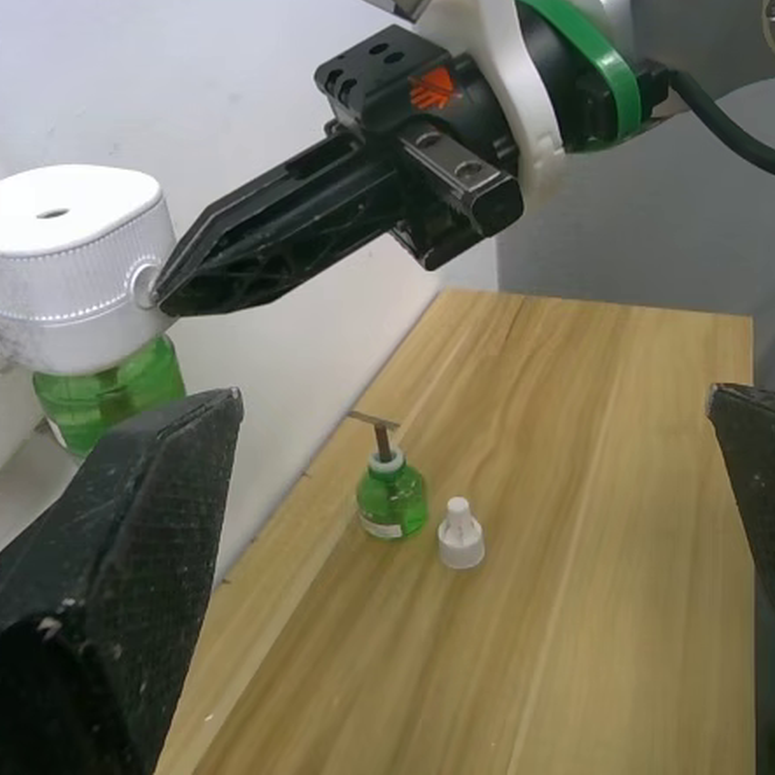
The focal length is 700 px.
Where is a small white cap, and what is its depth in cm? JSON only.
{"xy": [459, 536], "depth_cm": 39.6}
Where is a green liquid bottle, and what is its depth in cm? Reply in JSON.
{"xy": [107, 392], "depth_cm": 19.3}
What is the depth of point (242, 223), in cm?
17.5
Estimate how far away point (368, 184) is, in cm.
18.1
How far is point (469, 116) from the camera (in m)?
0.181
